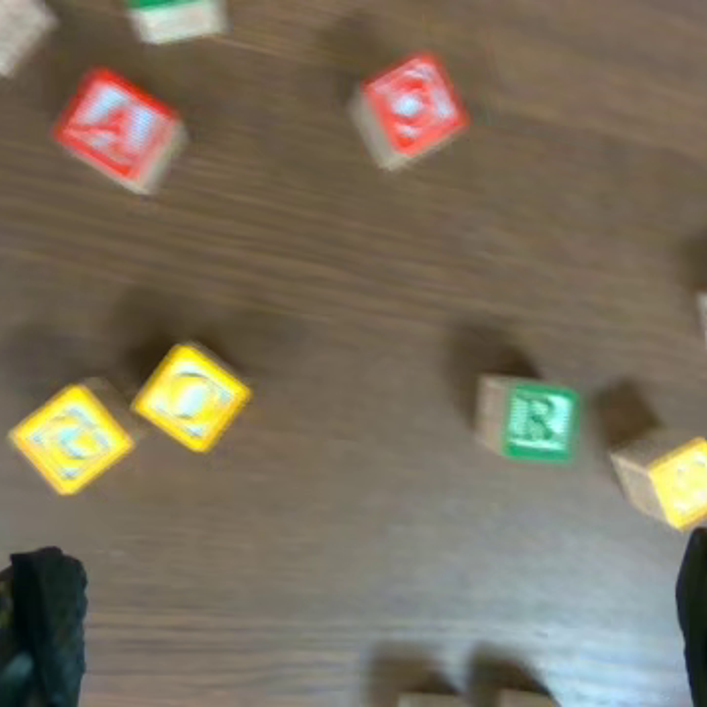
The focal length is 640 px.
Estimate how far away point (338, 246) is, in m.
0.27
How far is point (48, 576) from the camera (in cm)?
9.3
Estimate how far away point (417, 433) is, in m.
0.29
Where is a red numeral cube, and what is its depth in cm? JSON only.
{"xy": [120, 130], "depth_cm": 22.7}
